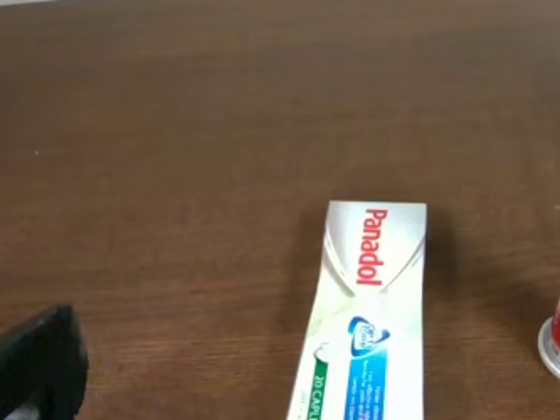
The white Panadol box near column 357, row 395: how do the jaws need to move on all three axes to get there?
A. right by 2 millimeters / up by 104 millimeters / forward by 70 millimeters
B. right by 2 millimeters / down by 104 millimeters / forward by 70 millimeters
B.
